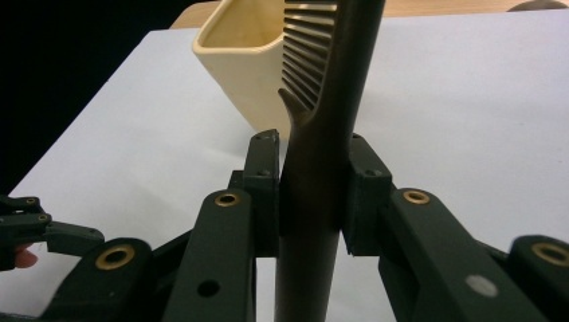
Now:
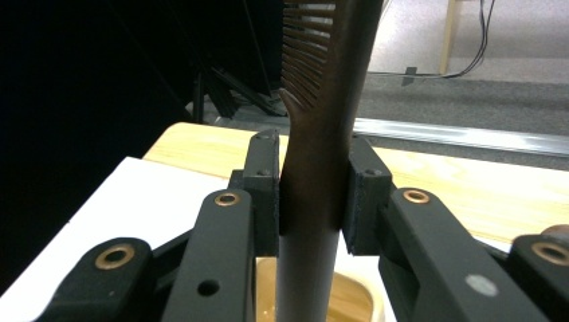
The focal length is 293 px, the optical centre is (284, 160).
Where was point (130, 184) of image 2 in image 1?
[155, 47]
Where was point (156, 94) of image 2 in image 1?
hidden
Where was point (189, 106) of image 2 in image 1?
hidden
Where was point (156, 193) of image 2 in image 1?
[176, 48]
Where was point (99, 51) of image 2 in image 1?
out of view
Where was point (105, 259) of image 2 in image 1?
on the gripper
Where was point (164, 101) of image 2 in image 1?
hidden
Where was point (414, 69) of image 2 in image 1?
out of view
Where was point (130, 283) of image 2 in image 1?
on the gripper
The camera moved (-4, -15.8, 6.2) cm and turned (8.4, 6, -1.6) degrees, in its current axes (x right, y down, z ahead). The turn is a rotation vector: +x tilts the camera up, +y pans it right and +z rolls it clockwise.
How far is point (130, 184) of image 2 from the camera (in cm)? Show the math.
In image 1: (155, 47)
Lens distortion: small
Without the rotation = (155, 47) rotated by (-8.4, -6, 1.6) degrees = (126, 86)
Disparity in y = 86 - 184 = -98 px
Pixels from centre = 86 - 160 = -74 px
Depth = (focal length · move down - pixels from centre · move ahead) / disparity = (293 · (-15.8) - (-74) · 6.2) / (-98) = (-4629.4 - (-458.8)) / (-98) = -4170.6 / (-98) = 42.6 cm
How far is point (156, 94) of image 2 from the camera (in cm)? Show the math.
In image 1: hidden, so can't triangulate
Estimated depth ≈ 116.7 cm
